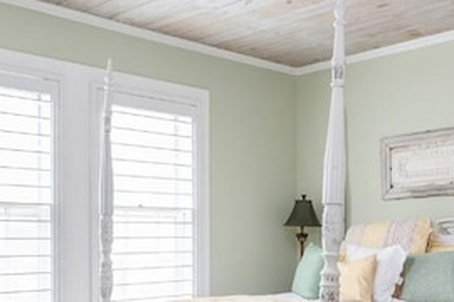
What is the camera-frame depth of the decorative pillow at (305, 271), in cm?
434.4
